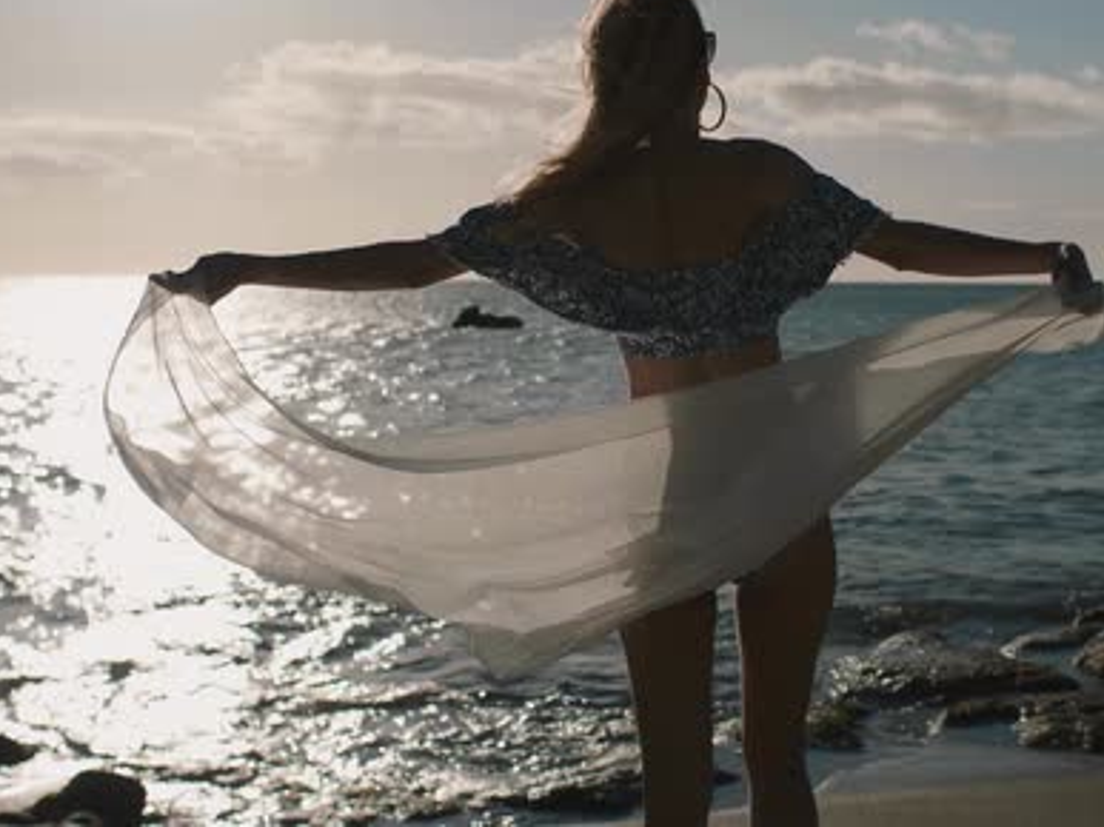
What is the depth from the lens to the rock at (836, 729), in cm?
942.2
